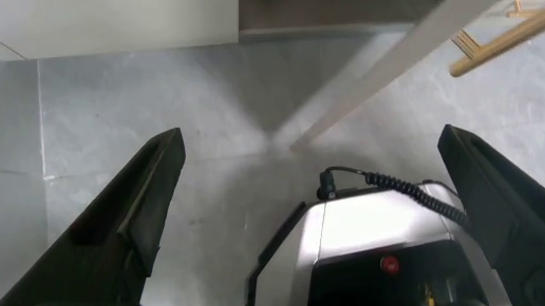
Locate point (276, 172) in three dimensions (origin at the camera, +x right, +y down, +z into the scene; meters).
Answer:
(0.008, 0.046, 0.810)

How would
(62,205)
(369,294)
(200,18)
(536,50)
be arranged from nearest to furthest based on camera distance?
1. (369,294)
2. (200,18)
3. (62,205)
4. (536,50)

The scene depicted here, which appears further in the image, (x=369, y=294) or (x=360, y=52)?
(x=360, y=52)

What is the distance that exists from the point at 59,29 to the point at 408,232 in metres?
0.68

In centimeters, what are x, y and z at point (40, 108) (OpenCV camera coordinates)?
(-51.2, -9.9, 77.7)

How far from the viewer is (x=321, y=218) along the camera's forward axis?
55.3 centimetres

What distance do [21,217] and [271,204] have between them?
49.7 cm

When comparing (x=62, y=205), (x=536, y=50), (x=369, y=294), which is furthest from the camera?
(x=536, y=50)

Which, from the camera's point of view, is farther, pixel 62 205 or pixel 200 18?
pixel 62 205

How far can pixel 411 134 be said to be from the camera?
2.794 ft

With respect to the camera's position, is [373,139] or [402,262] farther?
[373,139]

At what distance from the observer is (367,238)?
1.816 ft

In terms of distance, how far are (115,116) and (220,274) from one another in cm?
42.9

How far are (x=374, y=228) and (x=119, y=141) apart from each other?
582 mm

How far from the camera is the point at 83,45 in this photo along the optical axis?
66.7 cm

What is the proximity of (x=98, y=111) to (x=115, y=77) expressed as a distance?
8.6 cm

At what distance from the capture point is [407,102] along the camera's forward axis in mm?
862

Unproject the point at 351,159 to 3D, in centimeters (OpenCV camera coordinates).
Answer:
(19.1, 1.7, 82.9)

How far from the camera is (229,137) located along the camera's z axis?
811 millimetres

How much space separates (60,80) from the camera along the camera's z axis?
0.79 meters

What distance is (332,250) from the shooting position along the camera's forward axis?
1.797 ft

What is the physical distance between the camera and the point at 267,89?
0.83 m

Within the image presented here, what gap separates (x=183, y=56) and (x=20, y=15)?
329mm
